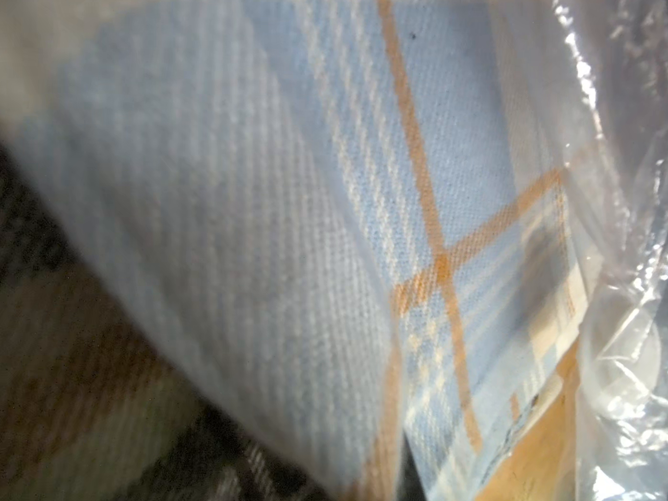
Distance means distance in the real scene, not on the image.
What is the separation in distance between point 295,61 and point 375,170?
0.101ft

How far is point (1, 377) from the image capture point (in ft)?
0.21

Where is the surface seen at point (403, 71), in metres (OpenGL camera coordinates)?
(0.019, 0.045, -0.084)

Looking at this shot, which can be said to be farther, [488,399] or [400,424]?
[488,399]

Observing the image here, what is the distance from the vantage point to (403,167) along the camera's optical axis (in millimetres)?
90

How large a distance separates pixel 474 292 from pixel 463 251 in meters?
0.02

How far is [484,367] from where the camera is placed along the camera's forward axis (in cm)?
14.4

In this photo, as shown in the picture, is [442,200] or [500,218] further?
[500,218]

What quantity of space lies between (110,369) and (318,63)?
0.247ft

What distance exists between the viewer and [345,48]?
72 millimetres

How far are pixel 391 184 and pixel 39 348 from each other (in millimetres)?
83

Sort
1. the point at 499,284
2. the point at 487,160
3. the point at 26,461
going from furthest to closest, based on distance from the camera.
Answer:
the point at 499,284 → the point at 487,160 → the point at 26,461

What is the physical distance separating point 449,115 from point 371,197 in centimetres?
3.9

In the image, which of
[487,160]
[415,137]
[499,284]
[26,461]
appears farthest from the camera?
[499,284]

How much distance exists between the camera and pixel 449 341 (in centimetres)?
12.4

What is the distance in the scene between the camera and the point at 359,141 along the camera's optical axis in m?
0.08

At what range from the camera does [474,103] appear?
101 mm

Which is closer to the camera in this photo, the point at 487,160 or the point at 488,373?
the point at 487,160

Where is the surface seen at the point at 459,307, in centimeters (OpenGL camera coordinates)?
(5.0, -2.1, -12.3)

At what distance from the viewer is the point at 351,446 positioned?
0.07 m

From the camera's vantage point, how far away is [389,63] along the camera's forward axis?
0.08m

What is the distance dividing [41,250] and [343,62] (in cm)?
7.0

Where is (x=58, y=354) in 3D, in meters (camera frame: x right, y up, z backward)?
(-0.054, -0.019, -0.069)
